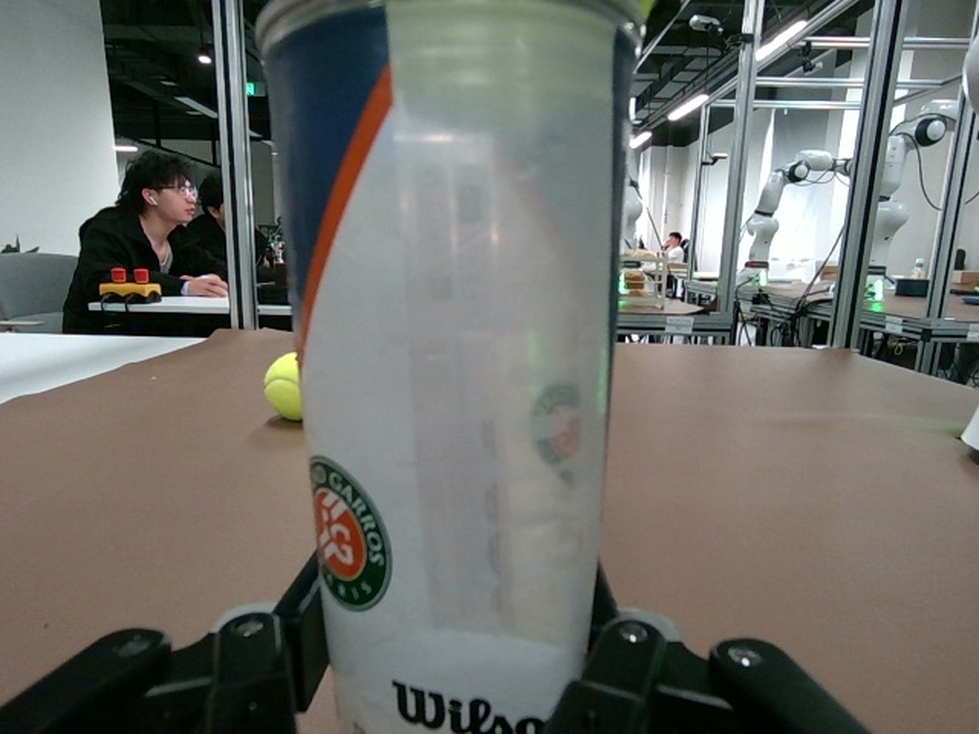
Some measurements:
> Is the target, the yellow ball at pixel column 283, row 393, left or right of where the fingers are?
Hmm, left.
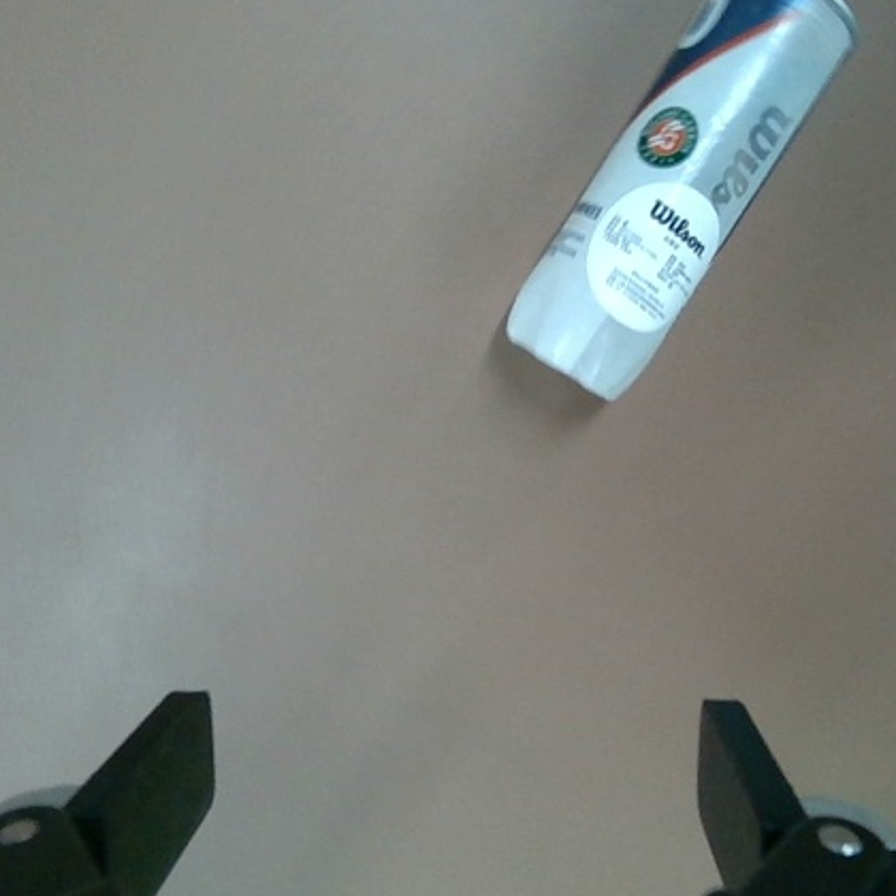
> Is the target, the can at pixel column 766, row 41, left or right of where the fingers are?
Hmm, right.
